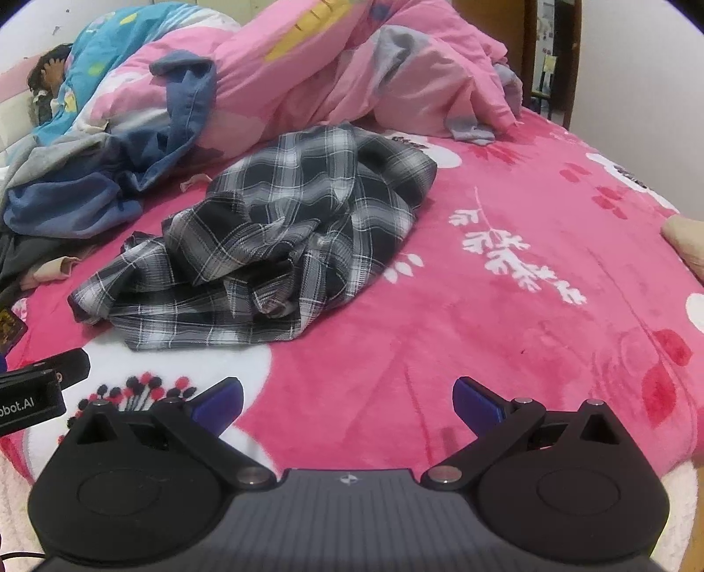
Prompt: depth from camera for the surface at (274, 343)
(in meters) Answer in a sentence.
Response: I'd say 0.224 meters.

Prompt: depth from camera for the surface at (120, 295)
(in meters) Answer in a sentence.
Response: I'd say 0.217 meters.

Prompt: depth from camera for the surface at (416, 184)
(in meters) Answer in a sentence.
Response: I'd say 0.320 meters.

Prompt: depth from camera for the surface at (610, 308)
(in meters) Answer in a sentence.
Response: I'd say 0.226 meters.

